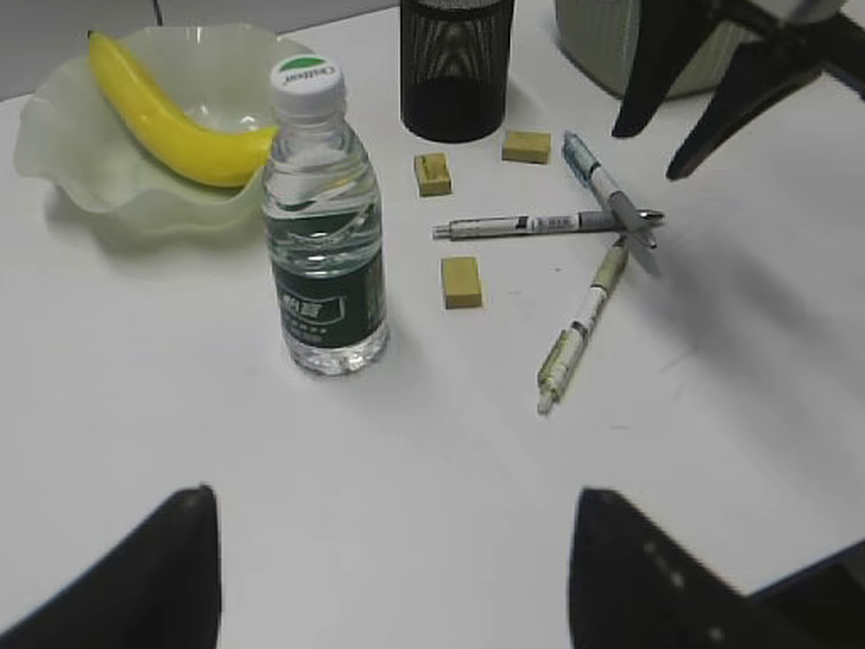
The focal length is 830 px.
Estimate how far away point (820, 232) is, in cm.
51.7
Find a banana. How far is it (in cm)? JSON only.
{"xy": [206, 156], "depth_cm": 54.9}
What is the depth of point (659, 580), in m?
0.090
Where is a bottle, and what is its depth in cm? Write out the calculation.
Position in the image: (323, 195)
Edges: (265, 219), (379, 211)
Apparent span = √((379 - 265)² + (219 - 211)²) = 114 px
True span ≈ 5.3 cm
Distance = focal length × true span / apparent span = 830 × 5.3 / 114 = 38.6 cm
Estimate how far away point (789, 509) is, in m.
0.388
